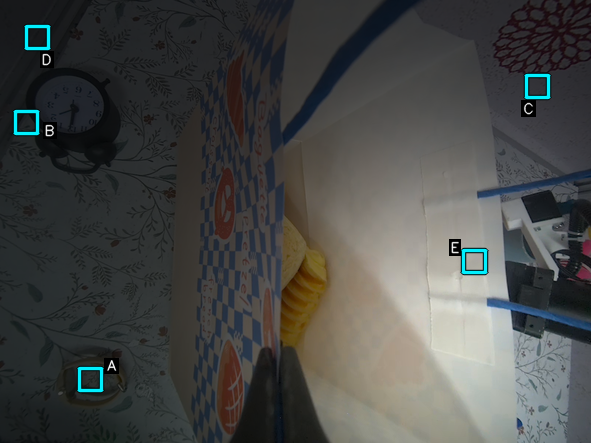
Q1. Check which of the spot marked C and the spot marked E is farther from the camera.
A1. spot marked C

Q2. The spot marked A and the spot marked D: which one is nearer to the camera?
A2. spot marked A

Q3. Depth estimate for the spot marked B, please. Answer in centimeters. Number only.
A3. 29.4

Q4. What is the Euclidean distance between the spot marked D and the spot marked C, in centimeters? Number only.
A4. 88.3

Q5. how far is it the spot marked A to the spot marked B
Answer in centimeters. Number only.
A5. 31.7

